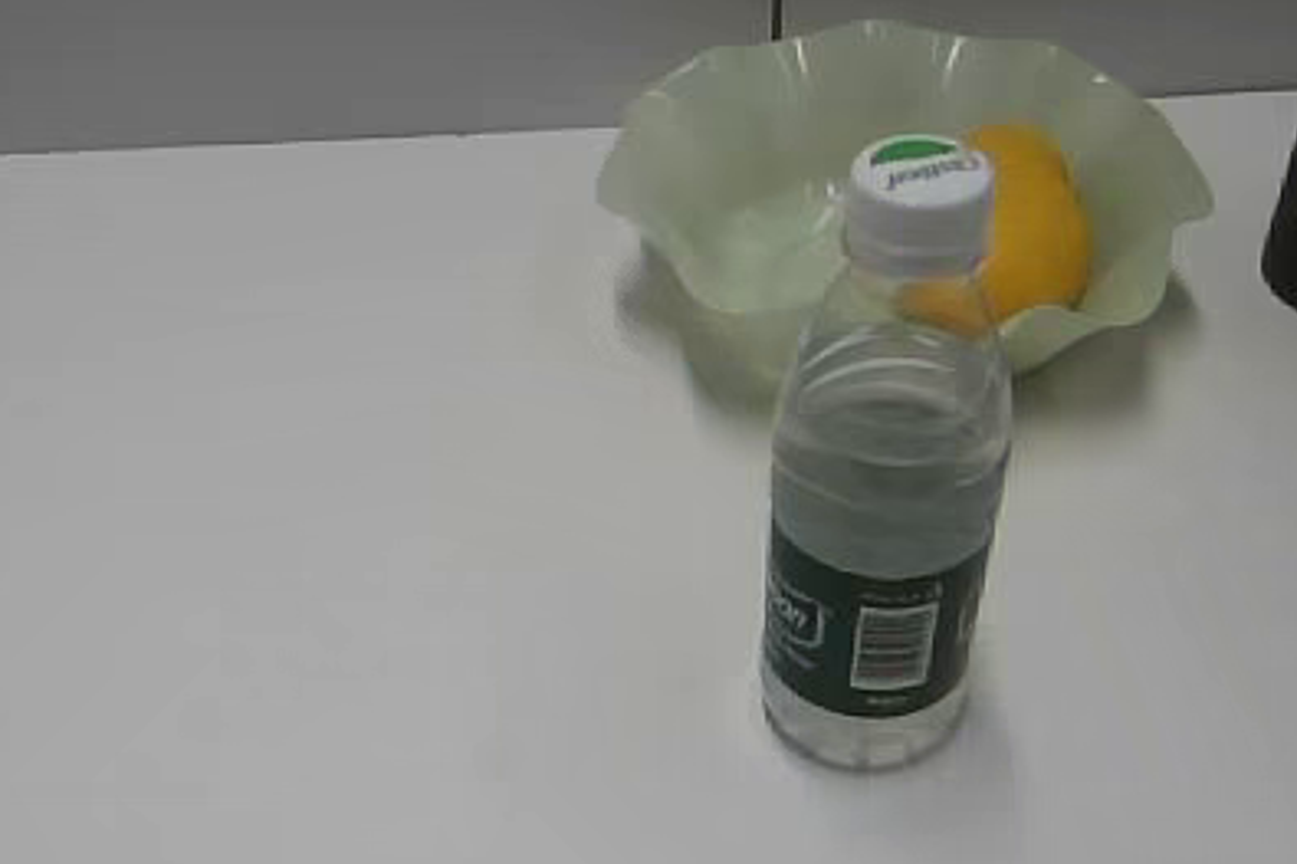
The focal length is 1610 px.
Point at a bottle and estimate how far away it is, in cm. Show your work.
Pixel: (888, 500)
Opposite edges: (774, 444), (1007, 459)
Size in the image = sqrt((1007 - 774)**2 + (459 - 444)**2) = 233 px
Physical size ~ 5.5 cm
Depth = focal length * physical size / size in the image = 1610 * 5.5 / 233 = 38.0 cm
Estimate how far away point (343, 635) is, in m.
0.49
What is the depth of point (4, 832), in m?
0.44
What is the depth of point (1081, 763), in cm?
45.0
